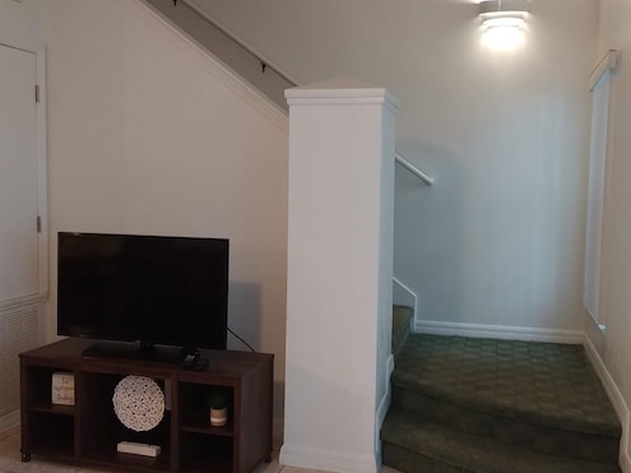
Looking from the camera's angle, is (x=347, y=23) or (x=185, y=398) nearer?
(x=185, y=398)

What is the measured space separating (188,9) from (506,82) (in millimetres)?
2145

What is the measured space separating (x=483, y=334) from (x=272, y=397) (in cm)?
154

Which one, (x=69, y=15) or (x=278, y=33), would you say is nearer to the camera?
(x=69, y=15)

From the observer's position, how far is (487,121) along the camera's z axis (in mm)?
3976

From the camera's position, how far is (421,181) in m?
4.10

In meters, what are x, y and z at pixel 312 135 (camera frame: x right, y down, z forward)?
(-0.01, -0.46, 3.01)

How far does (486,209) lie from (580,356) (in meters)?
0.99

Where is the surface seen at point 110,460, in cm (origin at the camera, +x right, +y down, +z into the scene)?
(-94, 102, 307)

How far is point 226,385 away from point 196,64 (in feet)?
5.39

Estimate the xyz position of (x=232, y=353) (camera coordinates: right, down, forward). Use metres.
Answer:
(-0.40, 0.57, 3.23)

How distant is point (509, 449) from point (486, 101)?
2.05 m

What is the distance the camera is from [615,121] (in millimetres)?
3156

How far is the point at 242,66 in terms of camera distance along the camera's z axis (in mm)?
4409

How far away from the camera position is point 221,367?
299 centimetres

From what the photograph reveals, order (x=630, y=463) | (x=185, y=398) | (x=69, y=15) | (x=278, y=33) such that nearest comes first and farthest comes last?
(x=630, y=463), (x=185, y=398), (x=69, y=15), (x=278, y=33)

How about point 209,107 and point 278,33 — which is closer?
point 209,107

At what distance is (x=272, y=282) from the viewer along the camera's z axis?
3419 mm

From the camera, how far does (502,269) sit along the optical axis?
403cm

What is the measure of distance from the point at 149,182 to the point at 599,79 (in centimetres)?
244

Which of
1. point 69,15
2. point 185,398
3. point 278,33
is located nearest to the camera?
point 185,398

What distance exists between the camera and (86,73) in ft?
11.8

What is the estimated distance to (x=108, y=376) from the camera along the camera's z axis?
3274 millimetres
